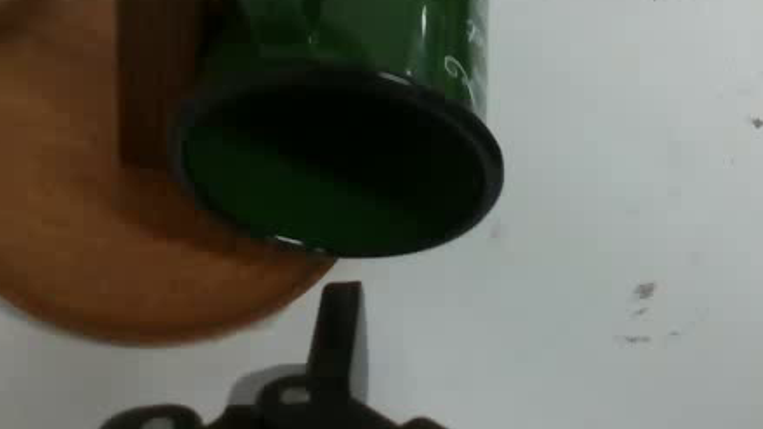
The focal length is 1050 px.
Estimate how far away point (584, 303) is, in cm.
40.6
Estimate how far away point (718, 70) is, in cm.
47.4
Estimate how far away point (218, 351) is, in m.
0.356
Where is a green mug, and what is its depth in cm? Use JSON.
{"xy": [334, 138], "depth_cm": 35.3}
